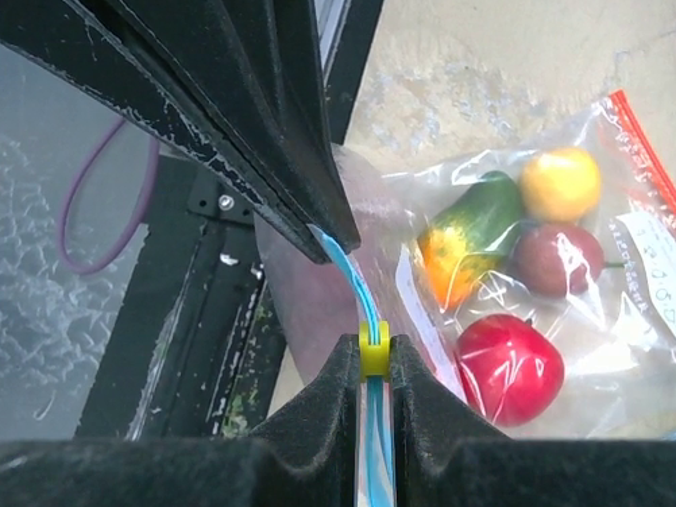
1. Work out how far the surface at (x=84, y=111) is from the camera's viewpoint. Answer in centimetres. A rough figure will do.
52cm
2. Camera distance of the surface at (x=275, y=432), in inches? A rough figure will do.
3in
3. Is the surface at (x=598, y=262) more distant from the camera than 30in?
no
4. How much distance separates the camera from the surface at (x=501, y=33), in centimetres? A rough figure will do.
51cm
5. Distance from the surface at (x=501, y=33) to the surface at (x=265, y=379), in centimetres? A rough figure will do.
39cm
